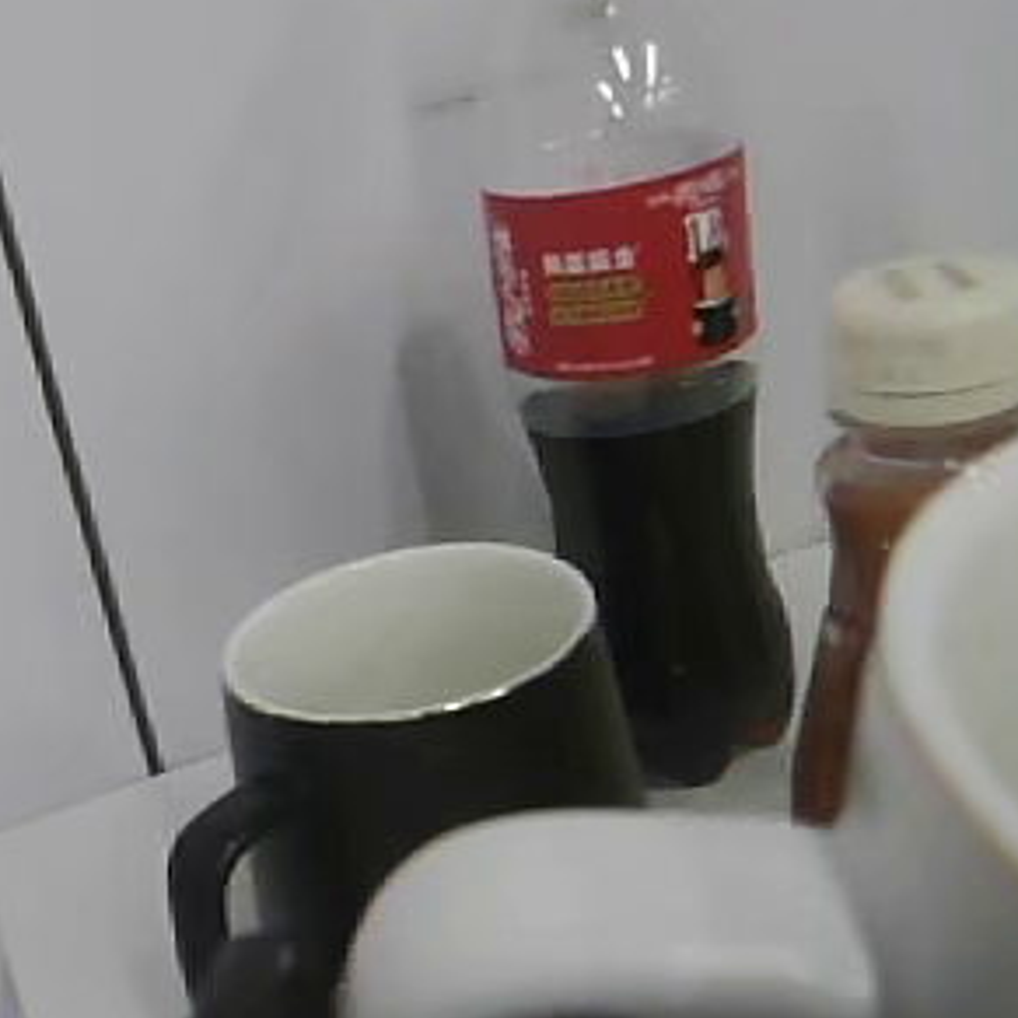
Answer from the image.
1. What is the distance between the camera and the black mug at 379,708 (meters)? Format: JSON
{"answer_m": 0.385}
